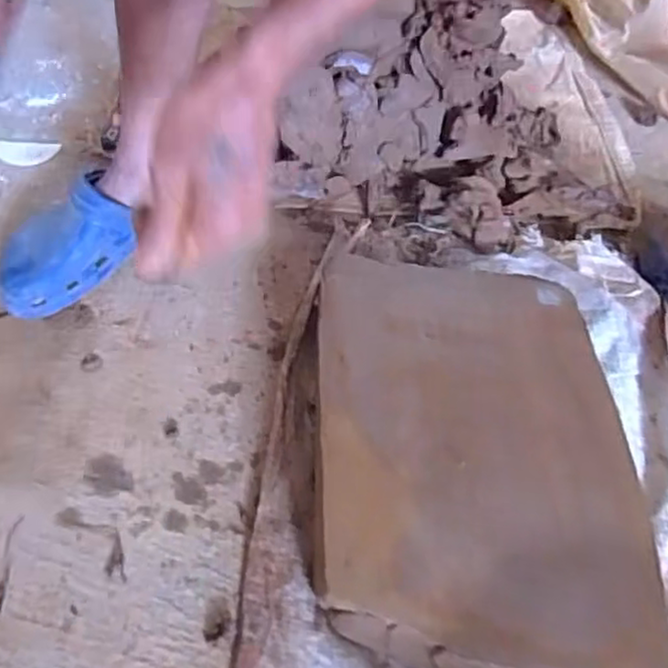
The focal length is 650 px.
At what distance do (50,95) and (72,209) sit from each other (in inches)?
11.08

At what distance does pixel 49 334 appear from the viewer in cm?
66.5

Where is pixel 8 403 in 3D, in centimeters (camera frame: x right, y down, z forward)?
(-31.9, 6.7, 62.3)

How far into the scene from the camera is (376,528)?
560 mm

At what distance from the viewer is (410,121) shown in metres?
0.74

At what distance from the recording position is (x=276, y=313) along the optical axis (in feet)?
2.33

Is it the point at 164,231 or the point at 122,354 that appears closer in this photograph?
the point at 164,231

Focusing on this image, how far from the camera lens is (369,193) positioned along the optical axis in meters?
0.79

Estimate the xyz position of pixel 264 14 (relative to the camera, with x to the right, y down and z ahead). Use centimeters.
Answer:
(-3.5, -16.4, 30.8)

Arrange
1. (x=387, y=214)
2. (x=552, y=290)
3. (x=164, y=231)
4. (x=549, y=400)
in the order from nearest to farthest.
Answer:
(x=164, y=231) < (x=549, y=400) < (x=552, y=290) < (x=387, y=214)

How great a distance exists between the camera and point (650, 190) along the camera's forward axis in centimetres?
91.5

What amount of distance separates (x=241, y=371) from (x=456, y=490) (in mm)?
225

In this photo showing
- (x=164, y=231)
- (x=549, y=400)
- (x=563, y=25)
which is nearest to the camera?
(x=164, y=231)

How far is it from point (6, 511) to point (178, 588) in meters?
0.17

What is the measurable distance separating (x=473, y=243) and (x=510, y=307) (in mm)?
123

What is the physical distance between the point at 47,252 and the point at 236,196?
402 millimetres

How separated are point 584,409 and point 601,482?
59 millimetres

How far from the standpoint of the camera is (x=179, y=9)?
522 mm

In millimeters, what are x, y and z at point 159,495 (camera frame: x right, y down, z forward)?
(-160, 139, 609)

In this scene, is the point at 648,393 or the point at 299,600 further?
the point at 648,393

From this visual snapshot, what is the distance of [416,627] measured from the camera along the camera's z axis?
1.752 feet

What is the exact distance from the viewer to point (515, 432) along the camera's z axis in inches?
23.88

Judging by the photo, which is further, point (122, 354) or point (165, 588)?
point (122, 354)
